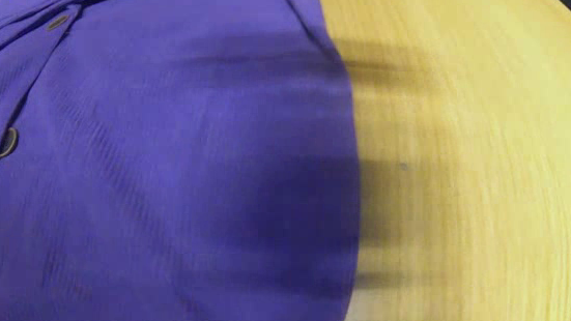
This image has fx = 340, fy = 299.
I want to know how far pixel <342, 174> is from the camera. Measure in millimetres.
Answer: I'd estimate 140 millimetres.
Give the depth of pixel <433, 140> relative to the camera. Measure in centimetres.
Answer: I'd say 15.4 centimetres.
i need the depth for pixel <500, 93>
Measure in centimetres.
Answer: About 17.3 centimetres from the camera.
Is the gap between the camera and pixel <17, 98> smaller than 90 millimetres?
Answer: Nope
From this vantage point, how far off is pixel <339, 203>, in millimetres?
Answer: About 135 millimetres from the camera.
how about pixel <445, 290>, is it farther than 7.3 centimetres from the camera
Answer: Yep
